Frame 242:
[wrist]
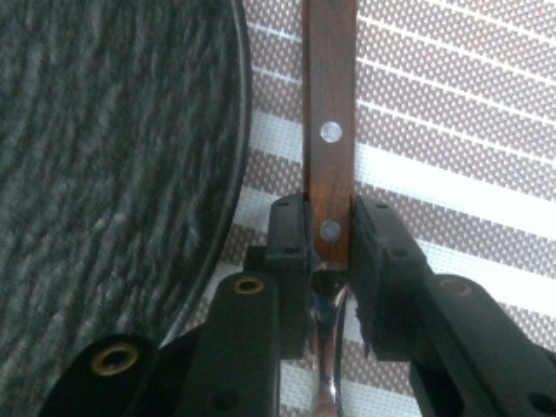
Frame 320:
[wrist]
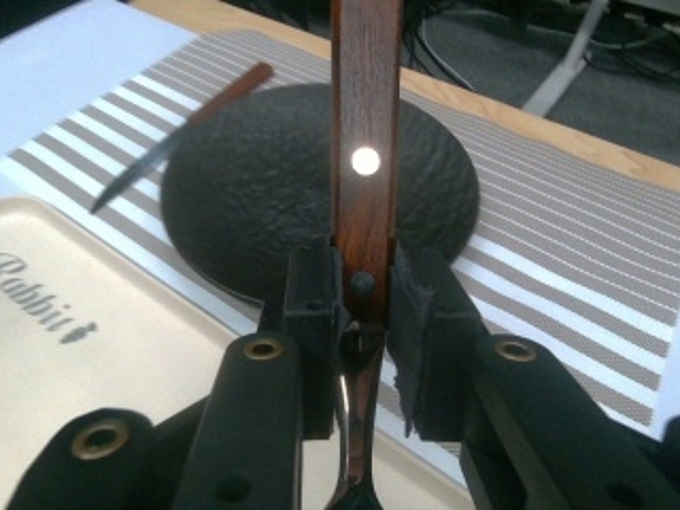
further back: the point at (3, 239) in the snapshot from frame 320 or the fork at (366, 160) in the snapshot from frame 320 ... The point at (3, 239) in the snapshot from frame 320
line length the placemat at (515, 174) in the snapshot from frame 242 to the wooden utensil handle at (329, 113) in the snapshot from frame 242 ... 0.069 m
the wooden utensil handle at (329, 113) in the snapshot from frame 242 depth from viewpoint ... 0.085 m
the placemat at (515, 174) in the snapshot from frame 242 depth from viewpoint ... 0.114 m
